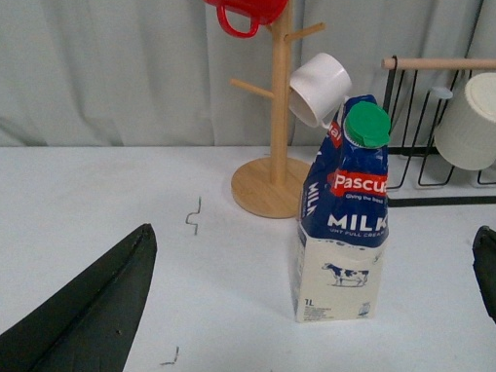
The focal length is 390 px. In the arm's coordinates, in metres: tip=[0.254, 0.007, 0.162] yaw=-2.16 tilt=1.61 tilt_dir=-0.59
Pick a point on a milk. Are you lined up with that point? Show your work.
Milk: pixel (341, 215)
Going straight down, the gripper lands: below the picture
Gap right in the picture ≈ 0.046 m
Gap up in the picture ≈ 0.145 m
Picture right, in the arm's axes = (cos(yaw), sin(yaw)) = (cos(-2.16), sin(-2.16)) = (-0.556, -0.831)
Picture up, in the arm's axes = (-sin(yaw), cos(yaw)) = (0.831, -0.556)
Move = gap right × picture right + gap up × picture up = 0.046 × (-0.556, -0.831) + 0.145 × (0.831, -0.556) = (0.095, -0.119) m
Target = tip + move = (0.254, 0.007) + (0.095, -0.119) = (0.349, -0.112) m
Distance to move = √(0.095² + (-0.119)²) = 0.152 m
Lined up (within 0.02 m)? 0.152 ≥ 0.02, so no
